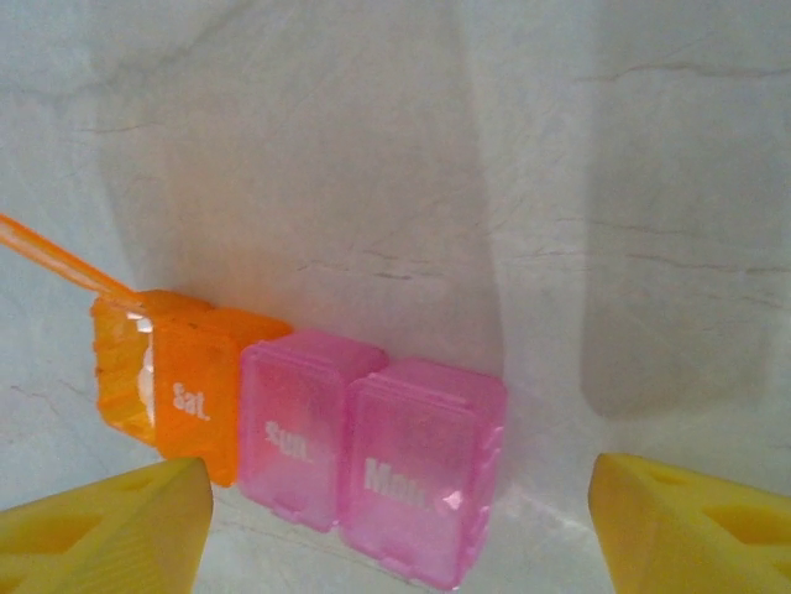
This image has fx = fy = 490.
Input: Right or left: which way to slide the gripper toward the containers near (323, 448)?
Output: left
